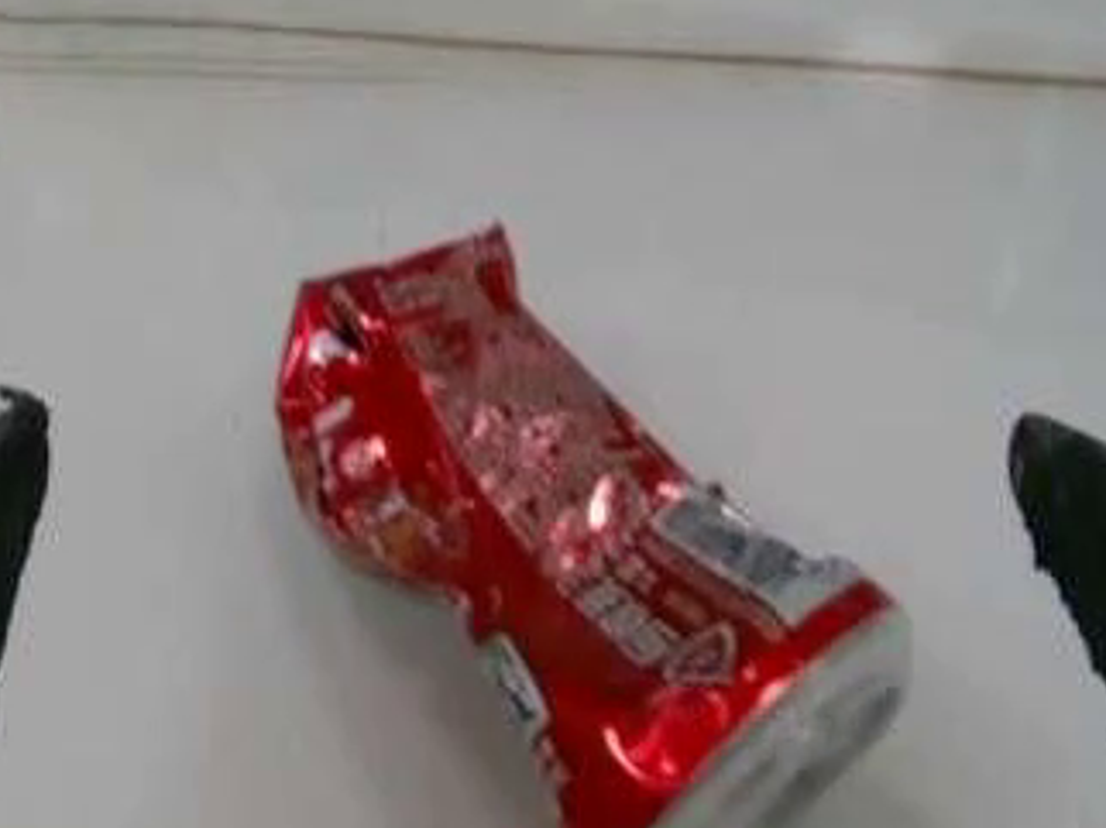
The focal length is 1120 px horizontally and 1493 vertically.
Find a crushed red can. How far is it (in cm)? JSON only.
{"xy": [698, 671], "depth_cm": 13.2}
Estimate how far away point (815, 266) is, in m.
0.26
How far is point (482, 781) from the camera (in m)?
0.19
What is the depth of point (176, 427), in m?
0.26
